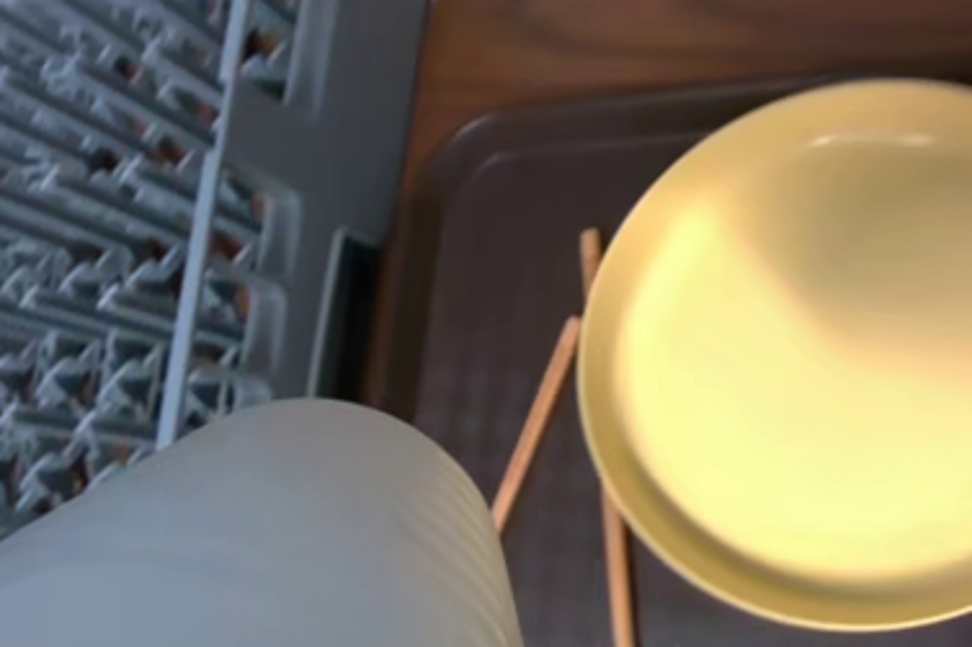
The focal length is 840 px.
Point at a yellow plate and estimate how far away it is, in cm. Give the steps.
Location: (880, 346)
Edge pixels: (877, 81), (877, 627)
Size in the image = 627 - 81 = 546 px
Real size: about 18.4 cm
Depth = focal length * real size / size in the image = 840 * 18.4 / 546 = 28.3 cm
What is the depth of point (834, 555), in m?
0.285
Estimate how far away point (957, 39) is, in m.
0.292
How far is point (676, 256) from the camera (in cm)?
32.1
